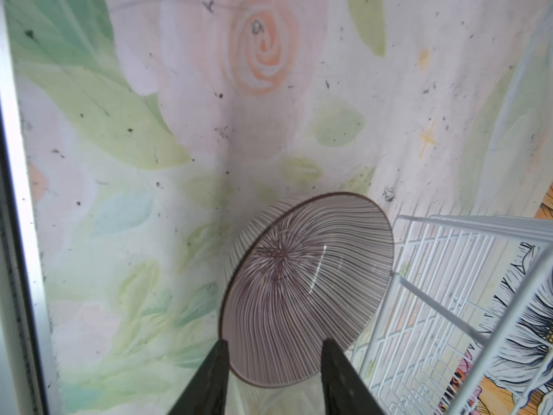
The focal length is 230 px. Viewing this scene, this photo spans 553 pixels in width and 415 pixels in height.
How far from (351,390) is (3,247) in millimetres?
153

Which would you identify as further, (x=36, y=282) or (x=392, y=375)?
(x=392, y=375)

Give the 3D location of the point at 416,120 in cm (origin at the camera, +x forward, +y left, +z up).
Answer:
(20.5, -12.1, 6.9)

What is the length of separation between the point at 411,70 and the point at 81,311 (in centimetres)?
26.6

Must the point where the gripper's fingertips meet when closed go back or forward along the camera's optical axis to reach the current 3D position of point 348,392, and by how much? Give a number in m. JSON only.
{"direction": "back", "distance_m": 0.031}

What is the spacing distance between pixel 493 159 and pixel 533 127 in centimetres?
8.8

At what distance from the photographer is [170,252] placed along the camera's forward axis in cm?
13.7

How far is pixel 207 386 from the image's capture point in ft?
0.211

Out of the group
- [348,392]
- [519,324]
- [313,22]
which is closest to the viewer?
[348,392]

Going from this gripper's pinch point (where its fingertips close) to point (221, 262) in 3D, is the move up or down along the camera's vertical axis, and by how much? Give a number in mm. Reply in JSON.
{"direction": "up", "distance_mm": 20}

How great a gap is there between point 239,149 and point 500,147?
0.337 m

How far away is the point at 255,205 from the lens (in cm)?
15.5

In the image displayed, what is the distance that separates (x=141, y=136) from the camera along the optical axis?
0.376 feet

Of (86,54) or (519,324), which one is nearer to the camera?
(86,54)

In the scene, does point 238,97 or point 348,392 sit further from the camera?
point 238,97

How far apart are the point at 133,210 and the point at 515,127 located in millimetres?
422

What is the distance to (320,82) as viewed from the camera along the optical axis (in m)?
0.152

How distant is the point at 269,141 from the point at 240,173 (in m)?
0.025

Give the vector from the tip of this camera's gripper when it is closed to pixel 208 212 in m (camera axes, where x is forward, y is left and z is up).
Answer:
(0.050, 0.040, 0.052)

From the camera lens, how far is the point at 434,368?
1.506 ft

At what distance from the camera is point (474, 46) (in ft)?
0.692

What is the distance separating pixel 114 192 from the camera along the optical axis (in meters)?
0.116

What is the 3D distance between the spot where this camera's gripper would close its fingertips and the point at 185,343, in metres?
0.100

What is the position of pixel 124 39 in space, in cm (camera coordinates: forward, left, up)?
(10.2, 6.5, 6.7)

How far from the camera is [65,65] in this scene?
9.6 cm

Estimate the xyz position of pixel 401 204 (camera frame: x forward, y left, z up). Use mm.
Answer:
(233, -125, 2)

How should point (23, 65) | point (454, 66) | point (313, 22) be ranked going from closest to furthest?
point (23, 65) → point (313, 22) → point (454, 66)
